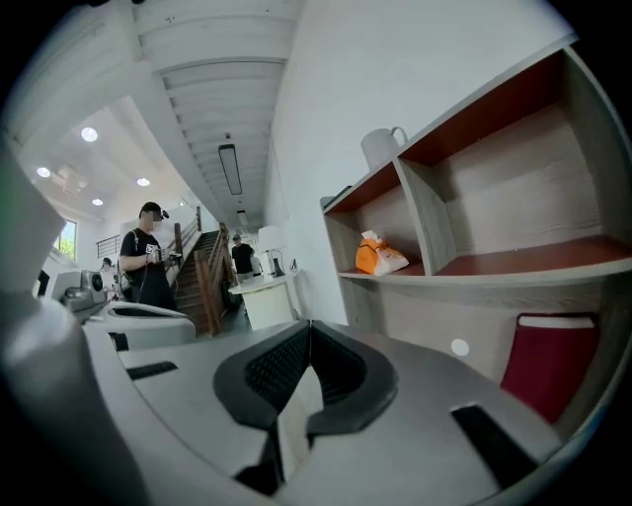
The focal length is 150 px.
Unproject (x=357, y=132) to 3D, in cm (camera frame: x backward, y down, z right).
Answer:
(-42.4, -40.0, 14.4)

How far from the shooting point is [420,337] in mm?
357

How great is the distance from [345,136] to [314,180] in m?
0.341

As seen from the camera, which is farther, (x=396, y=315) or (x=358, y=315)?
(x=358, y=315)

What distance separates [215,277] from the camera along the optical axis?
8.866ft

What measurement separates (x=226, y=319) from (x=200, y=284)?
1023mm

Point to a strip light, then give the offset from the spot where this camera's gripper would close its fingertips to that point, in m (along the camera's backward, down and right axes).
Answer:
[229, 169], offset (-1.623, -1.153, -1.173)

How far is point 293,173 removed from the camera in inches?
43.54

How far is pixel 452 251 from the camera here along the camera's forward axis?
0.237m

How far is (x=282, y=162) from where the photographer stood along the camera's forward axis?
1340 mm

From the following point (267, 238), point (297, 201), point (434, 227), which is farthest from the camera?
point (297, 201)

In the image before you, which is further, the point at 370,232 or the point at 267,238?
the point at 267,238

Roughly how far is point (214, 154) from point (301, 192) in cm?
186.0

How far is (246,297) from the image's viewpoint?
0.892 meters

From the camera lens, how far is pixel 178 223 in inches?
133.38

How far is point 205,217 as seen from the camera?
4708 mm

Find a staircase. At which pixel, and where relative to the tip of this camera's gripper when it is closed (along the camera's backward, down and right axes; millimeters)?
(204,276), offset (-1827, 345, -1669)

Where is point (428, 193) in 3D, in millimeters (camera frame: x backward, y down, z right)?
(-229, -105, 208)

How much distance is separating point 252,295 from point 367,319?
2.306ft
